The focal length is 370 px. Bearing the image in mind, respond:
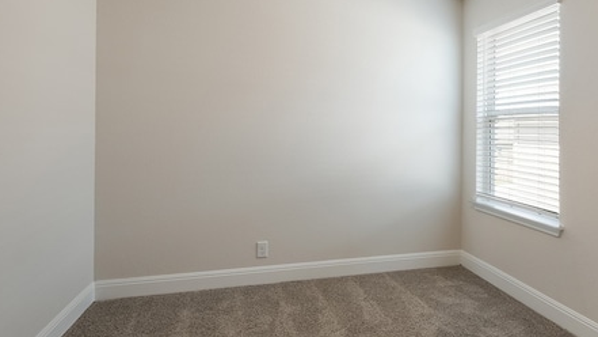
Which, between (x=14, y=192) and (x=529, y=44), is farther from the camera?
(x=529, y=44)

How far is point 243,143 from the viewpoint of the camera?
300 centimetres

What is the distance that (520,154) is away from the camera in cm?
257

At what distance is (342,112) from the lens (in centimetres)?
309

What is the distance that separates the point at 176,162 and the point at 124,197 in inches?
17.0

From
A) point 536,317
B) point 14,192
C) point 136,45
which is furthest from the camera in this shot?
point 136,45

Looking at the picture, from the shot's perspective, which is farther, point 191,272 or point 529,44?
point 191,272

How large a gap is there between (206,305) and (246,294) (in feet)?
0.94

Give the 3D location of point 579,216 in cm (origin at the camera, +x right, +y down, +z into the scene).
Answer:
(167, 29, 203)

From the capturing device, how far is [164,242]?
9.79 feet

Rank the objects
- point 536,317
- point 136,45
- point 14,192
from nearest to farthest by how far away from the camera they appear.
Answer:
point 14,192 → point 536,317 → point 136,45

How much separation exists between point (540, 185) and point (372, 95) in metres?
1.46

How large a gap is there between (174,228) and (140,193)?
0.35 meters

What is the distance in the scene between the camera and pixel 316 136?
307cm

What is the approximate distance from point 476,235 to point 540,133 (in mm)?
1094

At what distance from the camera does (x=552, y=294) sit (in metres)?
2.25

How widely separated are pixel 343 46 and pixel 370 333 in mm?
2146

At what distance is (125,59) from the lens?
9.28 ft

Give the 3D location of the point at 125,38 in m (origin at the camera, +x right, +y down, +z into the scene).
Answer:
(-1.21, -0.93, 2.82)

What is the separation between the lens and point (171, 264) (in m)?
3.01

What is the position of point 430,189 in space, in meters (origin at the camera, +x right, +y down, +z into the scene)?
(1.20, 0.19, 3.25)

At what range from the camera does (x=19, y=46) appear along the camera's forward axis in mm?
1933
